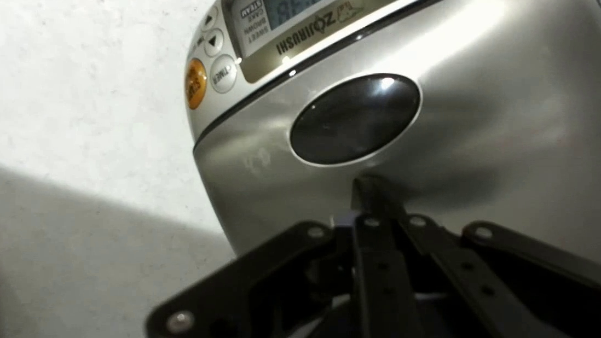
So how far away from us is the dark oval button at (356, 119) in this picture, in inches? 6.9 in
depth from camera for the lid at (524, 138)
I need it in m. 0.162 m
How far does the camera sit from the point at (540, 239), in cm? 17.6 cm
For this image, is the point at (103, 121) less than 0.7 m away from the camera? yes
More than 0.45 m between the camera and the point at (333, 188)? no
